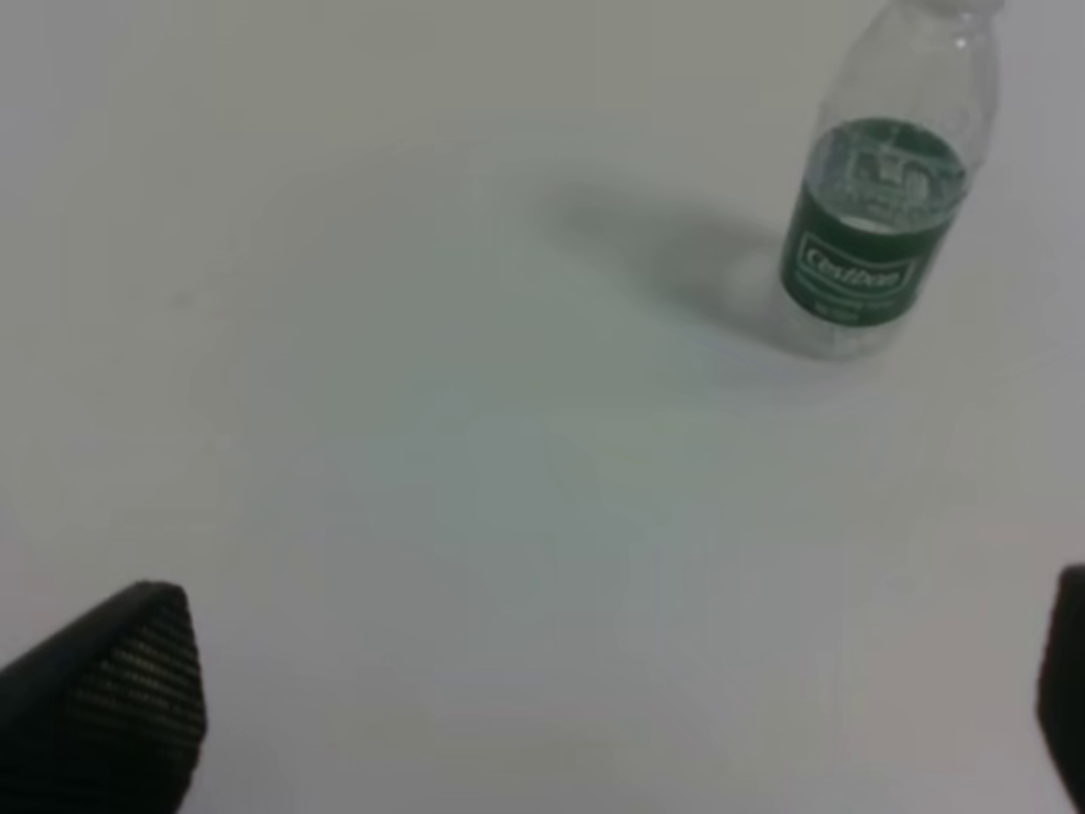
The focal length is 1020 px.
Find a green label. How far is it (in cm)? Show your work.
Location: (860, 238)
Edges: (800, 195), (939, 250)
Size in the image = √((939 - 800)² + (250 - 195)²) = 149 px
Physical size ≈ 5.3 cm
Distance = focal length × physical size / size in the image = 1020 × 5.3 / 149 = 36.3 cm
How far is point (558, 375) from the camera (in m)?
0.420
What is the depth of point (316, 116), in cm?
51.7
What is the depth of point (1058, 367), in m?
0.428
